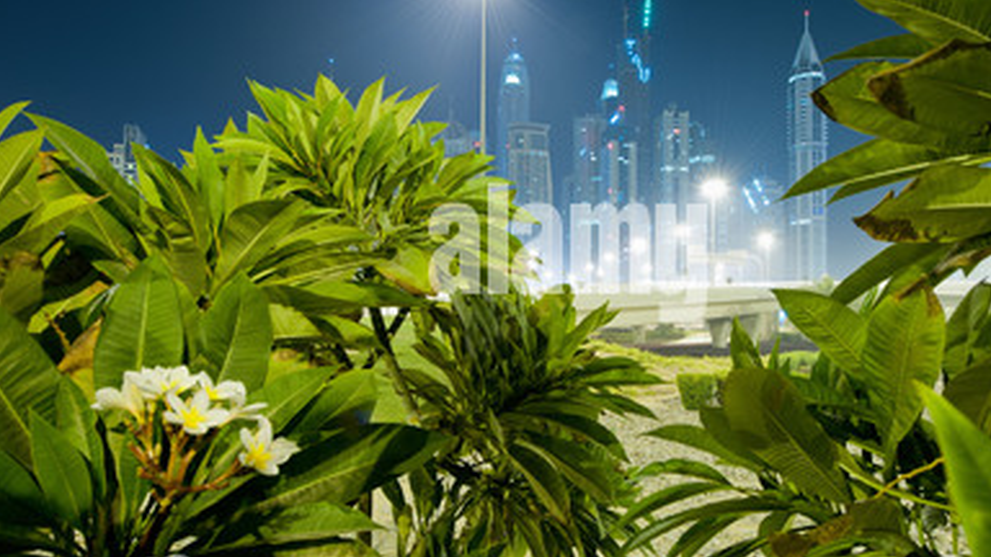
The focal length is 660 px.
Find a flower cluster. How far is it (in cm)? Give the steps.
Location: (189, 426)
Edge pixels: (96, 398), (287, 457)
Size in pixels = sqrt((287 - 96)^2 + (457 - 398)^2) = 200 px
Actual size: about 20.6 cm
Distance = focal length * actual size / size in pixels = 660 * 20.6 / 200 = 68.0 cm
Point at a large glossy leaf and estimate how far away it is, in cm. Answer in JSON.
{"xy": [979, 101], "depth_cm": 69.2}
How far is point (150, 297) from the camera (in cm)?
74.1
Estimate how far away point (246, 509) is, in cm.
72.1
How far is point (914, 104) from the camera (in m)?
0.698
